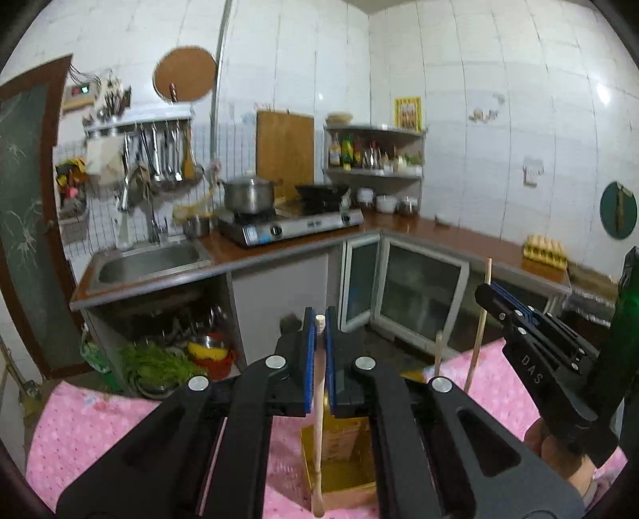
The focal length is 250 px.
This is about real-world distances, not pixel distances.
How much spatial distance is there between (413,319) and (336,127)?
1346 millimetres

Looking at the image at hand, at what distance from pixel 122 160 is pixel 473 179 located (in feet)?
6.68

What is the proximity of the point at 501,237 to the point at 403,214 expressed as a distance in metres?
0.75

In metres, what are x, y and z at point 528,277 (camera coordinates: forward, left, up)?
(0.776, -0.907, -0.097)

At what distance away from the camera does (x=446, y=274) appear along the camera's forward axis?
1128 millimetres

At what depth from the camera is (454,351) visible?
1.16 meters

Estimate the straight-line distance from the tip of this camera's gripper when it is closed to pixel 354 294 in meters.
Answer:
1.32

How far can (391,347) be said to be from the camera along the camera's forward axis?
4.786ft

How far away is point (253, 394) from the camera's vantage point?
2.40 inches

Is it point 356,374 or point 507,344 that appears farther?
point 507,344

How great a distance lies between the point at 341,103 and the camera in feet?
5.37

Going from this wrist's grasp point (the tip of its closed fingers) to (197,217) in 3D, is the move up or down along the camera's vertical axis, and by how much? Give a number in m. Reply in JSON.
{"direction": "up", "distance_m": 0.224}

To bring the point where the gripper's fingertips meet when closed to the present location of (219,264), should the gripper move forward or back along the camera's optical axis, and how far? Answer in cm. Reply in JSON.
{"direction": "forward", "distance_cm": 68.9}

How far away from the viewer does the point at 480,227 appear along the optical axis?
1.41 m

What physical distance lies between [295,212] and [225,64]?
3.262 feet

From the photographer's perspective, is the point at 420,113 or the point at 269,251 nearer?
the point at 269,251

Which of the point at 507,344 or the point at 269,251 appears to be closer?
the point at 507,344

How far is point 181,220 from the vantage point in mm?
1127

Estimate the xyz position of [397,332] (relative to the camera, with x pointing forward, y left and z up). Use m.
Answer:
(1.439, -0.495, -0.488)

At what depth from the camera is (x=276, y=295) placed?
1.11m

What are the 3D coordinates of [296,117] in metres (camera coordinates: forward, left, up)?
(1.426, 0.146, 0.888)

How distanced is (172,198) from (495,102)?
203.2cm

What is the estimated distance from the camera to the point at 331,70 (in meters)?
1.49

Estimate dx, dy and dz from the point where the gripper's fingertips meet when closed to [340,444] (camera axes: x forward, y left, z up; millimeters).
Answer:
(88, -25, -180)

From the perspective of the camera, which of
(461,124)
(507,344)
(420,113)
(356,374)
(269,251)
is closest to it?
(356,374)

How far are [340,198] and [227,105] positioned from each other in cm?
85.4

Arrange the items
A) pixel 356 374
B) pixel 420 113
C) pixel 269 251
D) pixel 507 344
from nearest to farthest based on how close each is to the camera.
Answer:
1. pixel 356 374
2. pixel 507 344
3. pixel 269 251
4. pixel 420 113
